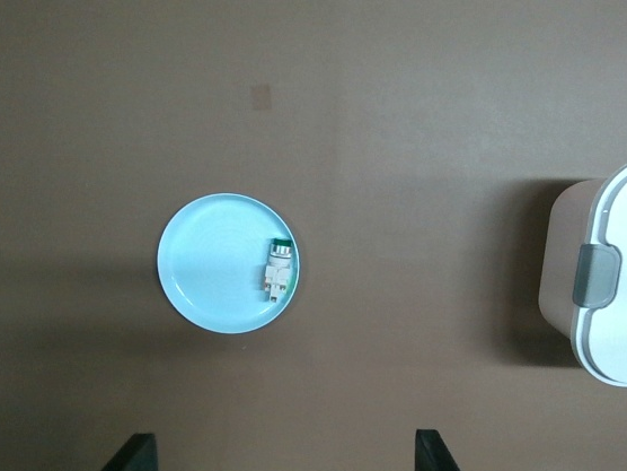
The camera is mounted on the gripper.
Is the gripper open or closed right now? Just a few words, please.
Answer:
It's open.
How big is the sideways gap from the hand to the component near (276, 272), and which way? Use a full sentence.
Answer:
The lateral move that lines the hand up with the component near (276, 272) is 4.0 cm left.
Which way should you move, and how far in each direction, so you point directly at the plate near (202, 260)? Use a full sentence.
Answer:
To point right at the plate near (202, 260), I need to shift 14.1 cm left and 4.6 cm up.
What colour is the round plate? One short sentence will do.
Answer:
The plate is light blue.
How far forward of the tool tip is the plate near (202, 260), along the tool axis? Use a full sentence.
Answer:
To be level with the plate near (202, 260), the gripper must still advance 42.1 cm.
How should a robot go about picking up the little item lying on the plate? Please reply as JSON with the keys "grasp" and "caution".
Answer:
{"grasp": "Close the fingers gently across the narrow sides of its body, then lift straight up", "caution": "Avoid pressing down on the plate or catching its raised rim"}
